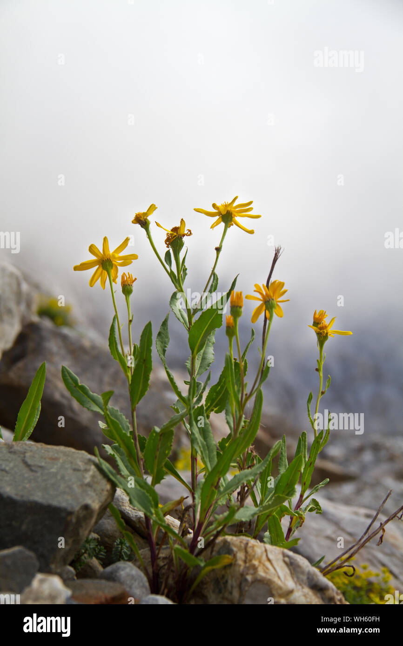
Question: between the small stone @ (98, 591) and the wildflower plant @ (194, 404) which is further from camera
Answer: the wildflower plant

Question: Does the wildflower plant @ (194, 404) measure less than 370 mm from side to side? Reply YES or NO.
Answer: YES

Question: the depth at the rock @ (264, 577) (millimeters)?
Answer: 503 mm

